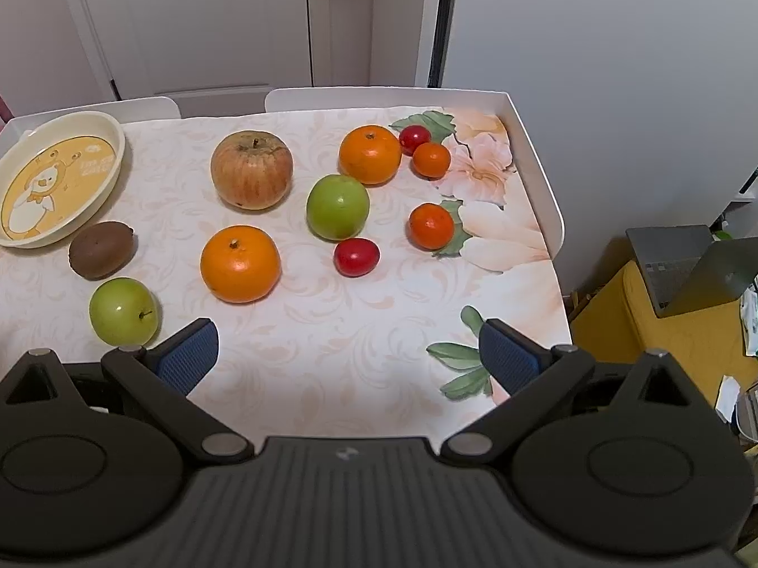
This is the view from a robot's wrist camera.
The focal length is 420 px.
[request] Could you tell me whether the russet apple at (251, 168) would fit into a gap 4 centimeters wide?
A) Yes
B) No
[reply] B
